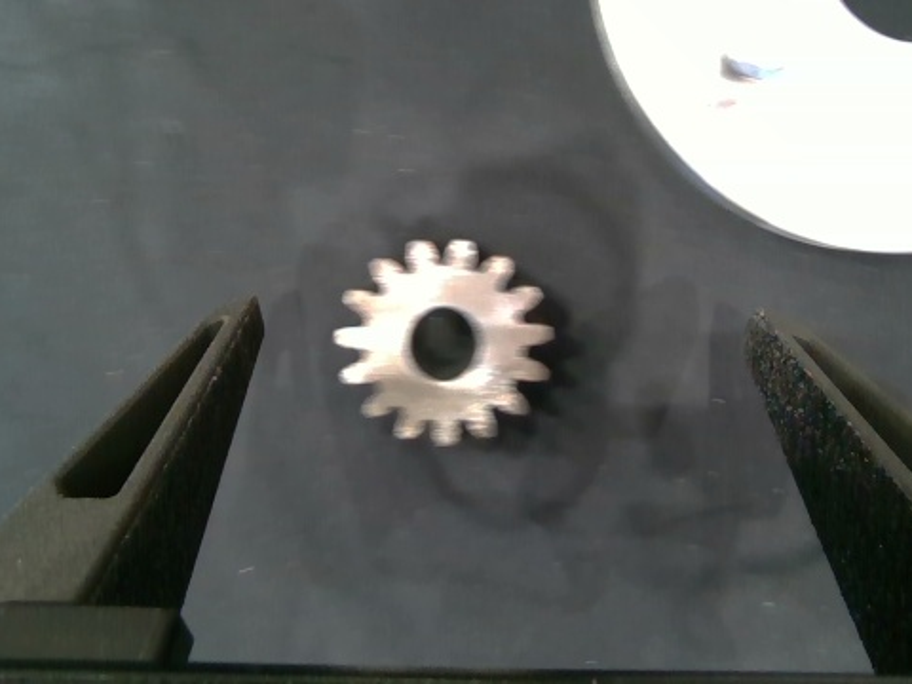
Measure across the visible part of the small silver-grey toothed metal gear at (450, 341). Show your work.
Actual size ≈ 4.1 cm
Edges: (345, 346), (552, 338)
Size in the image = √((552 − 345)² + (346 − 338)²) = 207 px
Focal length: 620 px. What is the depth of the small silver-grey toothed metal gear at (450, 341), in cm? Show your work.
Depth = focal length × actual size ÷ size in the image = 620 × 4.1 ÷ 207 = 12.3 cm
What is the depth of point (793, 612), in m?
0.16
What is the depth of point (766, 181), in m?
0.13
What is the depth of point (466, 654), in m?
0.16
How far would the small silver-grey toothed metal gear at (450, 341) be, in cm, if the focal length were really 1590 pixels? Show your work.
Depth = focal length × actual size ÷ size in the image = 1590 × 4.1 ÷ 207 = 31.5 cm
